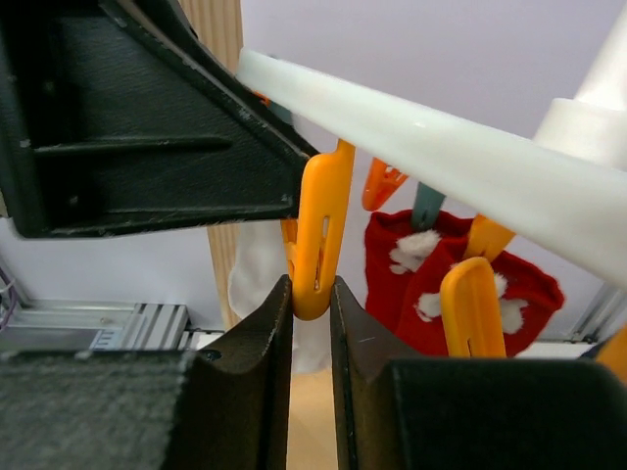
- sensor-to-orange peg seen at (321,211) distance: 4.8 inches.
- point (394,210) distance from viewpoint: 21.3 inches.
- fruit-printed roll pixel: Can't see any fruit-printed roll.
